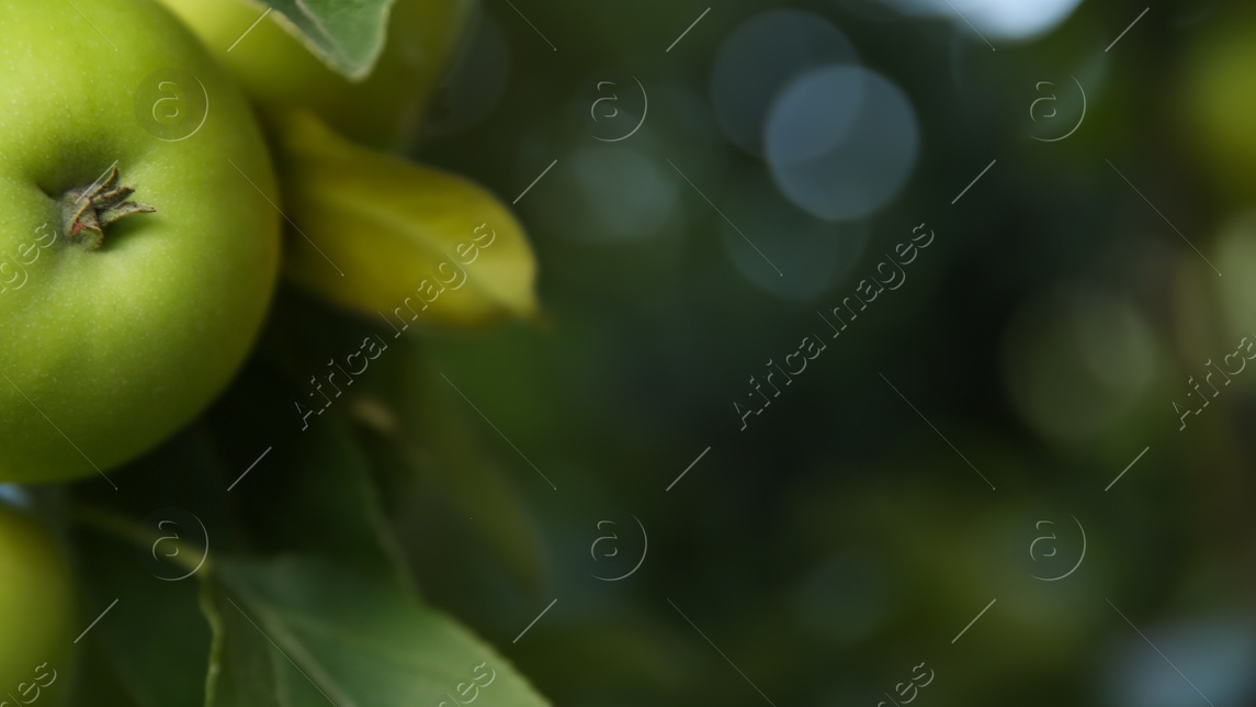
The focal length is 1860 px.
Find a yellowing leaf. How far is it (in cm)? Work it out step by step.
Position in the image: (396, 234)
Edge pixels: (270, 139), (533, 309)
Size in the image = √((533 − 270)² + (309 − 139)²) = 313 px
True size ≈ 4.8 cm
Depth = focal length × true size ÷ size in the image = 1860 × 4.8 ÷ 313 = 28.5 cm
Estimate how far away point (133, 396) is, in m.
0.248
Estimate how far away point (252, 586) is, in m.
0.295
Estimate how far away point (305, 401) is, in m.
0.304
